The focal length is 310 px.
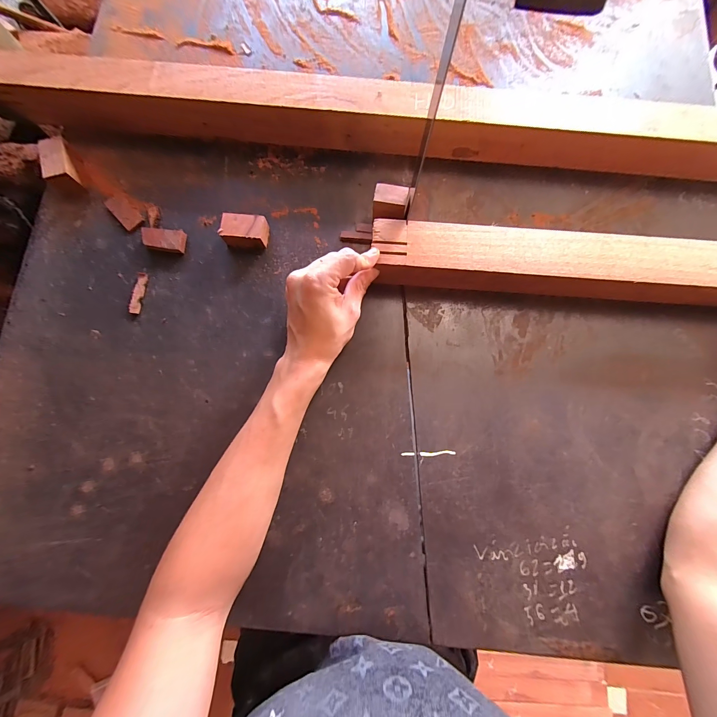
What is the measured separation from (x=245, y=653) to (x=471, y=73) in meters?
0.83

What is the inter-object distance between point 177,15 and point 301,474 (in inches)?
26.30

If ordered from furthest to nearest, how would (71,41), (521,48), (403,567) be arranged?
(71,41), (521,48), (403,567)

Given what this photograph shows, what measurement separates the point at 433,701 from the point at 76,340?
0.48 m

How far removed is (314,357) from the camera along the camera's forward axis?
0.984ft

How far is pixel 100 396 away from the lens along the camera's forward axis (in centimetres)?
34.0

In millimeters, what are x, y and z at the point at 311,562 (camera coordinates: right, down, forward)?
(-48, 209, 314)

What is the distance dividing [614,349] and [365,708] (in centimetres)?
41.1

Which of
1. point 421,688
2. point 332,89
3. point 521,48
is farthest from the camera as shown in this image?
point 521,48

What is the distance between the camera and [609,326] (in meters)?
0.36

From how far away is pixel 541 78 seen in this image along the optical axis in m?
0.42

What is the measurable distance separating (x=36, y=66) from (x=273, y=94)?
0.908ft

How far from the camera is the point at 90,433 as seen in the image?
33.1 centimetres

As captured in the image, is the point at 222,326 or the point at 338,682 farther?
the point at 222,326

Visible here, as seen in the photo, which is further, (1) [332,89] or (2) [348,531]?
(1) [332,89]

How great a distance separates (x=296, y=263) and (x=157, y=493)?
29.6 cm

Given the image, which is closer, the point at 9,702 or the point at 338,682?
the point at 338,682

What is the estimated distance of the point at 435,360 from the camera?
35.3 centimetres

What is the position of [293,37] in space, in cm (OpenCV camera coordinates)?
(-9.2, -45.5, 43.2)

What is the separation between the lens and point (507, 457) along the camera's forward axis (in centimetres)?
33.2

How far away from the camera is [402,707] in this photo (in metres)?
0.21

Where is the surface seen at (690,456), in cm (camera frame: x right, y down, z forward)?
(35.7, 10.5, 32.9)

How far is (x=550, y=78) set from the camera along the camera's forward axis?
1.385ft
